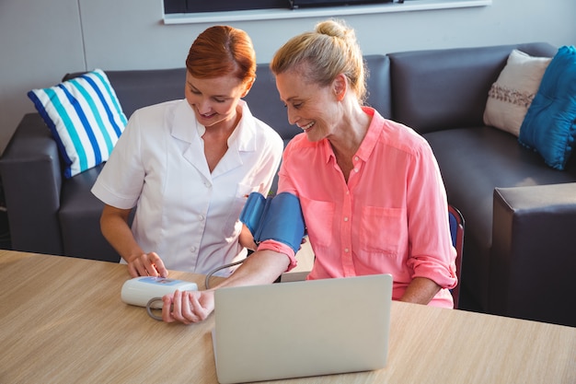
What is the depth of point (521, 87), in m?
3.236
